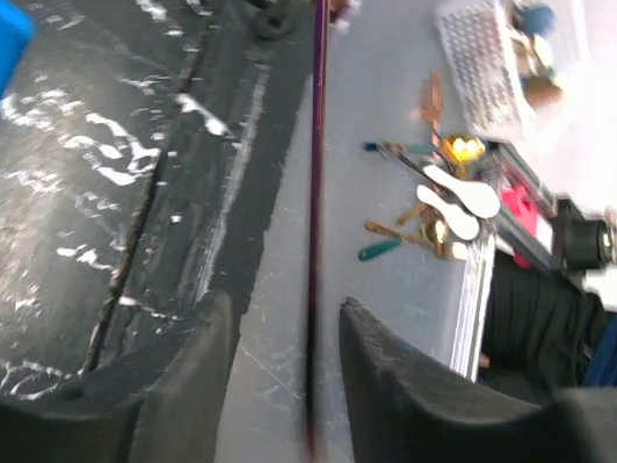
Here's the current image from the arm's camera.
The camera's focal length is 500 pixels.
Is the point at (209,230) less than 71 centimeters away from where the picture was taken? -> Yes
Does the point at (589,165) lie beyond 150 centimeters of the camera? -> No
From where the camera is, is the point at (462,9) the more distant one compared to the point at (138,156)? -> Yes
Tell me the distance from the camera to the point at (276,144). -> 48.7 centimeters
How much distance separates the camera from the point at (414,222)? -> 65.2 centimeters
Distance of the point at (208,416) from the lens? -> 10.8 centimeters
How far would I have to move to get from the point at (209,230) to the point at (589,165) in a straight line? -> 107.9 centimeters
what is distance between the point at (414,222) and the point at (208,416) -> 56.9 centimeters
